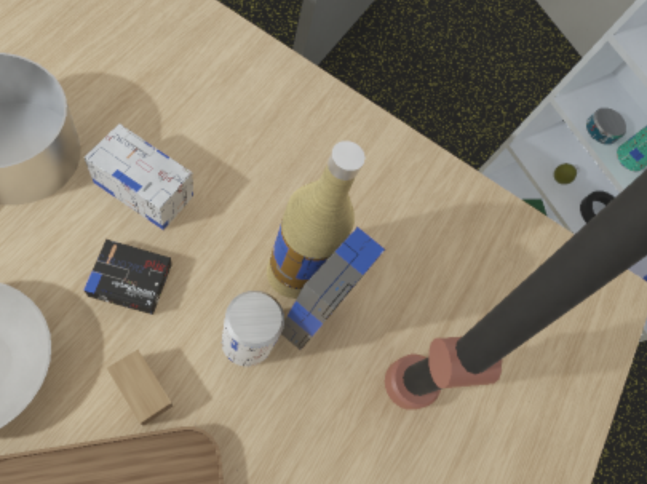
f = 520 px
Query: closer to camera: pixel [130, 61] or the box located at [329, 286]?
Result: the box located at [329, 286]
Query: Report the point-to-point distance between the box located at [329, 286] and pixel [77, 170]. No need to be exact.
Result: 428 mm
Query: Not the pixel distance, the real one: how far is pixel [253, 325] from pixel [29, 344]? No need to be exact.
Result: 279 mm
Query: Given 1000 mm, is pixel [574, 31] nearer the camera than that? Write 1 for yes and 0 for no.
Result: 0
